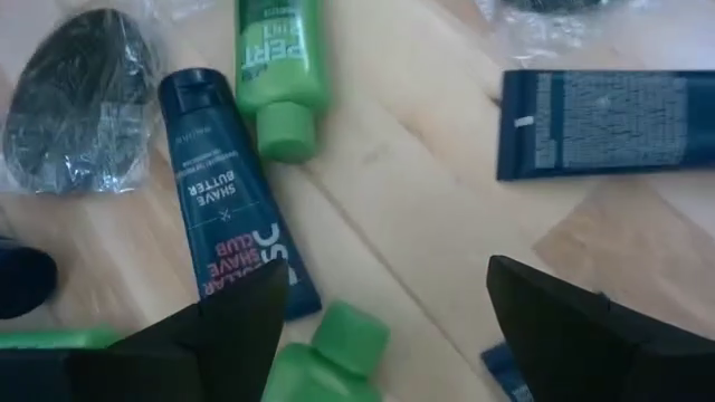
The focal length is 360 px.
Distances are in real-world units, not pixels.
**Question:** For the log: distance between the spot at (x=676, y=93) and the spot at (x=388, y=142)? Tell me briefly.
**Answer:** My estimate is 3.8 inches.

**Question:** How much distance lies between the spot at (x=637, y=239) and the spot at (x=283, y=338), point to point? Tell me briefly.
**Answer:** About 5.1 inches.

**Question:** Give the depth of the spot at (x=621, y=25) relative to the camera. Tell me briefly.
**Answer:** Roughly 5.6 inches.

**Question:** Depth estimate for the spot at (x=676, y=93), please. Tell me briefly.
**Answer:** I'd say 4.5 inches.

**Question:** How far does the camera sit from the spot at (x=593, y=114)? Tell me briefly.
**Answer:** That's 4.9 inches.

**Question:** What is the depth value of the spot at (x=388, y=142)? Tell me briefly.
**Answer:** 5.8 inches.

